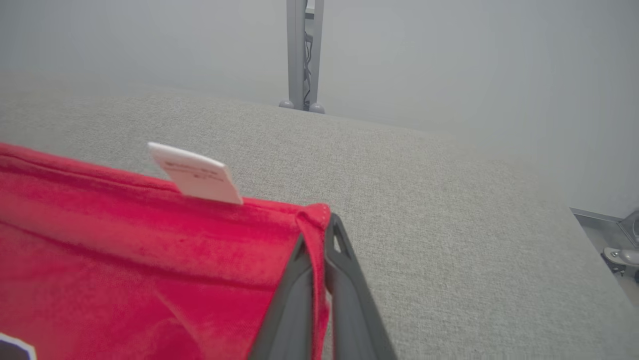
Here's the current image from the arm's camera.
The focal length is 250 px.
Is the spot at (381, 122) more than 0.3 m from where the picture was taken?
yes
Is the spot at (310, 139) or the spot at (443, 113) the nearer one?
the spot at (310, 139)
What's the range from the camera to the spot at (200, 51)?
0.586 m
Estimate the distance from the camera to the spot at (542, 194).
0.265 m
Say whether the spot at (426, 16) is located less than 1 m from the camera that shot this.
yes
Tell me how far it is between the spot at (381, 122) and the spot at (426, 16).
0.240 m
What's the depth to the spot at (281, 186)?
0.213 m
